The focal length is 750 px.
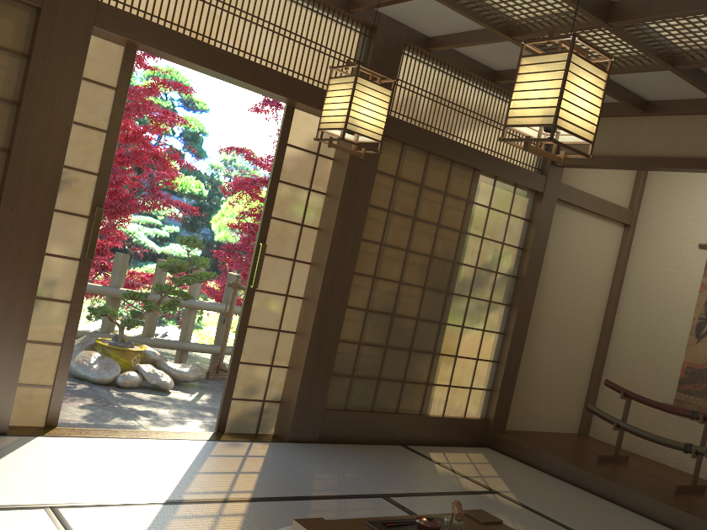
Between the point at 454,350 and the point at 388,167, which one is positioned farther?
the point at 454,350

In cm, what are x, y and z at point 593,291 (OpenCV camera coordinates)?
(229, 25, 705)

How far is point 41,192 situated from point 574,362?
196 inches

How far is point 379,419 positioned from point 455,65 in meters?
2.72

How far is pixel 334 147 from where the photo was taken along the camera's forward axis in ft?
11.2

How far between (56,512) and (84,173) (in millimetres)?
1951

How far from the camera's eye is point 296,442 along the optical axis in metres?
5.12

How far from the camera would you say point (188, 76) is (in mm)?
10949

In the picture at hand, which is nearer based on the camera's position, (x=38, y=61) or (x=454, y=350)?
(x=38, y=61)

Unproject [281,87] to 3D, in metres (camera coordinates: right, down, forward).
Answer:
(-0.45, -1.12, 4.74)

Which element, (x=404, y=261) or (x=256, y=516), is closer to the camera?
(x=256, y=516)

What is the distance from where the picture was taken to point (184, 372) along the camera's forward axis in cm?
663

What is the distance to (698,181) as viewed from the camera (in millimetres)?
6757

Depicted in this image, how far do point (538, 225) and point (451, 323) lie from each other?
1.19 meters

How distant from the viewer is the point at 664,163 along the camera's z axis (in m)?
5.52

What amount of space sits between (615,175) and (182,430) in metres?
4.55

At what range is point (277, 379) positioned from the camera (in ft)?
17.2

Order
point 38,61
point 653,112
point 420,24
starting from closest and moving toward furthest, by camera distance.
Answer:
point 38,61, point 420,24, point 653,112

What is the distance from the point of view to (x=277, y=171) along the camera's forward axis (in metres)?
5.01

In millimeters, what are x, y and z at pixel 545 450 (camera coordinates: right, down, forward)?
(1572, 1517, 6031)

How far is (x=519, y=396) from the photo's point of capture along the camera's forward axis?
662 cm

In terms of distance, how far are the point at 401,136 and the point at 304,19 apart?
3.45 ft

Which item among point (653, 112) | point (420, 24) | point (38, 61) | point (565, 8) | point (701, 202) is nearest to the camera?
point (38, 61)
